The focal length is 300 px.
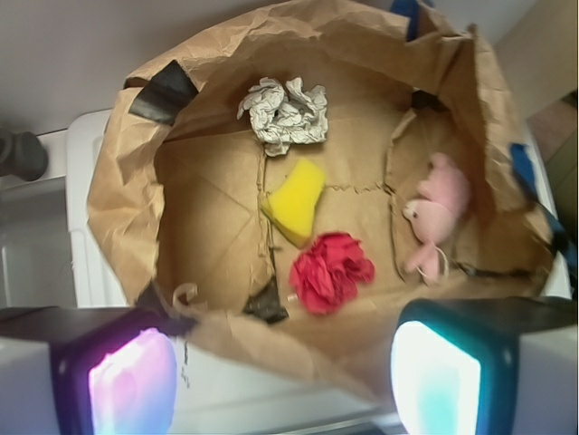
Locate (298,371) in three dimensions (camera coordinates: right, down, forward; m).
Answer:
(0.010, 0.065, 0.128)

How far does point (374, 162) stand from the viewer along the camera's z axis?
262 millimetres

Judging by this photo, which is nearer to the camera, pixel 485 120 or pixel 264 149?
pixel 485 120

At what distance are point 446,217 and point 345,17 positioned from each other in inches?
6.38

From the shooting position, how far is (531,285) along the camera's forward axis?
143 millimetres

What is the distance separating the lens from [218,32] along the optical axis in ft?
0.573

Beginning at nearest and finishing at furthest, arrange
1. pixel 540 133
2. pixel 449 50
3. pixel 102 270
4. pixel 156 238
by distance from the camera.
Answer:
pixel 156 238
pixel 449 50
pixel 102 270
pixel 540 133

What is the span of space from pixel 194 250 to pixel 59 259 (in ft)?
0.434

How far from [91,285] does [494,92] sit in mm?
322

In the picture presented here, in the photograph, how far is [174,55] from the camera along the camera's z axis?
0.540 feet

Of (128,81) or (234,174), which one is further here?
(234,174)

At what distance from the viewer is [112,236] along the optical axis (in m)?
0.144

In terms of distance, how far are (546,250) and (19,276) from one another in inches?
15.74

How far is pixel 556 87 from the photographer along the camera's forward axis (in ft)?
0.691

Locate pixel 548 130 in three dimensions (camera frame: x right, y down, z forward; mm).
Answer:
(424, -141, 419)

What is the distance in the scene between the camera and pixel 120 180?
6.06 inches

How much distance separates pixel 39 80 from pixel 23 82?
1.4cm

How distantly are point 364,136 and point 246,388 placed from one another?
0.783 feet

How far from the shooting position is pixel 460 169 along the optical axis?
23.3cm

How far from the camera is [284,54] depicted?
218 mm

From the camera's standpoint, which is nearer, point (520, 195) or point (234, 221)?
point (520, 195)

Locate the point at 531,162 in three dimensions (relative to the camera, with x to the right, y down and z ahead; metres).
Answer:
(0.147, -0.034, 0.159)

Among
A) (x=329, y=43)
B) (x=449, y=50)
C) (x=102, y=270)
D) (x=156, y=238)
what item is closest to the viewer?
(x=156, y=238)
